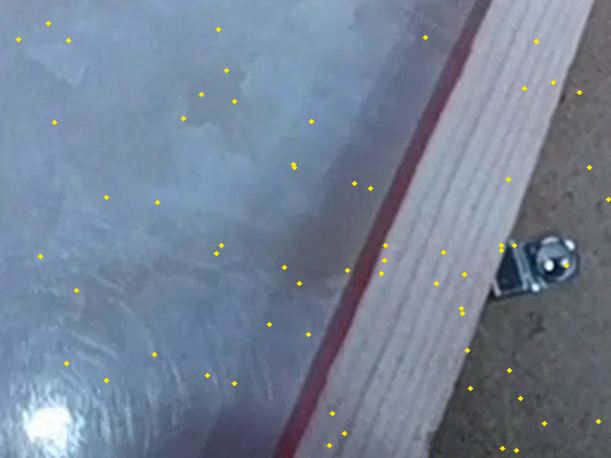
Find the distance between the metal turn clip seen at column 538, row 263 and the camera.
4.8 inches from the camera.
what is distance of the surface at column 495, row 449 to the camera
It's about 4.5 inches away.
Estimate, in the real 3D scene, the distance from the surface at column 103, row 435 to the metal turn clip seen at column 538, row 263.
roughly 2.7 inches
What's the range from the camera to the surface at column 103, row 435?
That's 4.4 inches.
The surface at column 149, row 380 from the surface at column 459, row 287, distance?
It's about 1.8 inches.
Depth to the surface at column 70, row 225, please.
The depth is 4.8 inches.
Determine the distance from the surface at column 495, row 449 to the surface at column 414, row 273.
Around 1.1 inches, point to point.
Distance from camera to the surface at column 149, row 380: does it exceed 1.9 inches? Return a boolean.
True
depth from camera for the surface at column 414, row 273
Estimated at 4.5 inches.
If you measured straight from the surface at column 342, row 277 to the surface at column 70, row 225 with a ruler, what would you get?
I'd say 1.6 inches.
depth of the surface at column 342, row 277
That's 5.0 inches.
